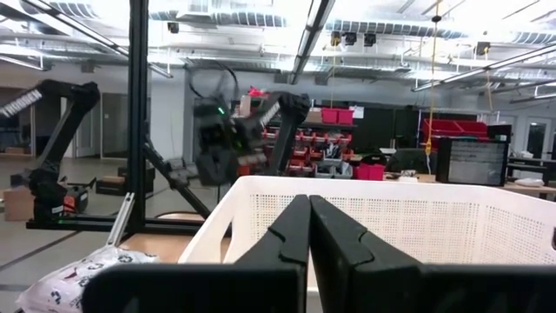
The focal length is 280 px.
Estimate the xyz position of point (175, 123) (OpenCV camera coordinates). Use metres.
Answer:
(-1.757, -0.573, 4.776)

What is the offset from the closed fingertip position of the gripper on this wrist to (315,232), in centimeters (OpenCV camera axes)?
(0.1, 0.4, -2.4)

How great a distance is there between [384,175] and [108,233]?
2.329 meters

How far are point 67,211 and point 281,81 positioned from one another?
438.2 centimetres

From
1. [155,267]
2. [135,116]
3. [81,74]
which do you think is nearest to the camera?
[155,267]

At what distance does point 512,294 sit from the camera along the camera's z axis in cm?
3.4

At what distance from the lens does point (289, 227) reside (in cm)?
7.6

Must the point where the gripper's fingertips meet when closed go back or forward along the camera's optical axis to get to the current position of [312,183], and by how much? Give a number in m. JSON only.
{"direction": "forward", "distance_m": 0.304}

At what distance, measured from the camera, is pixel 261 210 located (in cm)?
40.6

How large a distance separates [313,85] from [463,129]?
92.31 inches

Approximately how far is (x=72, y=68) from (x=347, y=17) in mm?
4538

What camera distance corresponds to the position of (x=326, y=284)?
78 mm

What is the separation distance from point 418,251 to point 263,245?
42.9 centimetres

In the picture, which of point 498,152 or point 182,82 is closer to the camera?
point 498,152

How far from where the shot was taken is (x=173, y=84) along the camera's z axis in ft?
15.670

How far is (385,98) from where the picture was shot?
4.785 meters

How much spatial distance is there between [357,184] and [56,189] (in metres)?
0.793

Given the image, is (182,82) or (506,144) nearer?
(506,144)

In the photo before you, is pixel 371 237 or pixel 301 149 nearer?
pixel 371 237

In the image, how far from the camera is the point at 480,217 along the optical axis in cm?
38.4

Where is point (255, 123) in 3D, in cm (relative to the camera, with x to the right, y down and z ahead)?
(-5.3, -7.6, 63.8)

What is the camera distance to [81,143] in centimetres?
476.1

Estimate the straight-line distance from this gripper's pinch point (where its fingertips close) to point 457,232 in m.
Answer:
0.397

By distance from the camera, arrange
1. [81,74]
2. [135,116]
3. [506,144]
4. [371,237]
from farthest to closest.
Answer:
[81,74], [506,144], [135,116], [371,237]

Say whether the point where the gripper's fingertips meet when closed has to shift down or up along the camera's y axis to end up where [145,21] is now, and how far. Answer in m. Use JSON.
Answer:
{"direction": "up", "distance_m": 0.361}

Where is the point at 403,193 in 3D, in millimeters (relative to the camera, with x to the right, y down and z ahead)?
(186, 54, 419)

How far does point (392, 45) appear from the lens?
165.65 inches
